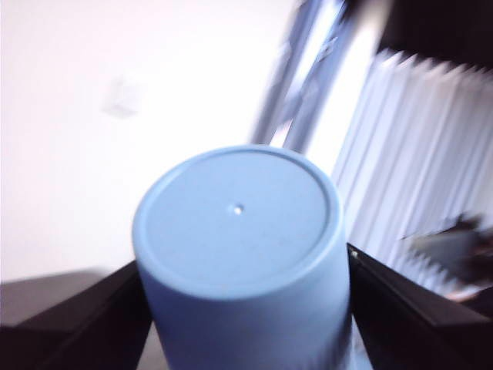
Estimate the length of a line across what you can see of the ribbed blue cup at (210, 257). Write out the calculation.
Actual span ≈ 5.5 cm
Opposite edges: (135, 257), (348, 257)
Span in pixels = 348 − 135 = 213 px
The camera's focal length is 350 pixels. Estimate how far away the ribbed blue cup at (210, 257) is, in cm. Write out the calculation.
Depth = focal length × actual span ÷ span in pixels = 350 × 5.5 ÷ 213 = 9.0 cm
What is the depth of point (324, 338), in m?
0.09
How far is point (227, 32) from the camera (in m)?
1.01
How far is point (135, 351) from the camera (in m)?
0.11
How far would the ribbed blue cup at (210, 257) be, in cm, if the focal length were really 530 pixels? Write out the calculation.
Depth = focal length × actual span ÷ span in pixels = 530 × 5.5 ÷ 213 = 13.7 cm
